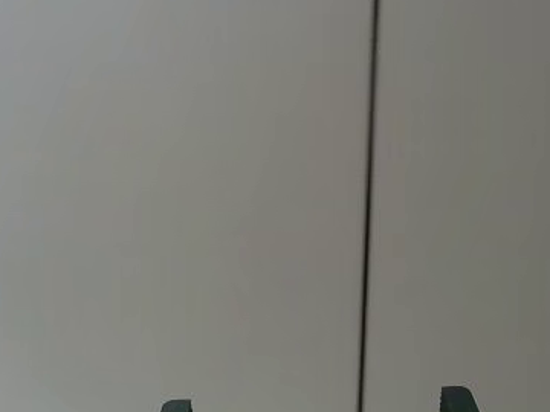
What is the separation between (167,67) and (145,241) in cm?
11.0

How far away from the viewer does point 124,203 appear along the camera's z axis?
389mm

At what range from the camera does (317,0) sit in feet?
1.161

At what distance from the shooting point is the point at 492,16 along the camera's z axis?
342 millimetres

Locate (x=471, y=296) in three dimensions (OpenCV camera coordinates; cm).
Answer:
(12.6, 5.8, 37.7)

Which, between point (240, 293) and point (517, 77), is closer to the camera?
point (517, 77)

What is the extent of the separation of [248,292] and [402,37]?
18.4 cm

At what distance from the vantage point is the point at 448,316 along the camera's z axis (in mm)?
381

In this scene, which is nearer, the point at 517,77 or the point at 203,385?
the point at 517,77

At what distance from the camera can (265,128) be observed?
371mm

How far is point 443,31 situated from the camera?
34.8 cm

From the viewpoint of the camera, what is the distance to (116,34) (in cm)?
36.9

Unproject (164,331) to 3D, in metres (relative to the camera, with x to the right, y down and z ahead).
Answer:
(-0.074, 0.085, 0.404)

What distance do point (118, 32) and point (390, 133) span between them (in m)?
0.174

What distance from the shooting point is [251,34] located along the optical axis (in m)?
0.361

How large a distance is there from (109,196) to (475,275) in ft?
0.782

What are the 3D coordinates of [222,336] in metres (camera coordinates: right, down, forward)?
(-0.035, 0.087, 0.400)

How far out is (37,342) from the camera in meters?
0.414

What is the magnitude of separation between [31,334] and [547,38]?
1.240 feet

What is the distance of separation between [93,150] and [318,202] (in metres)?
0.144
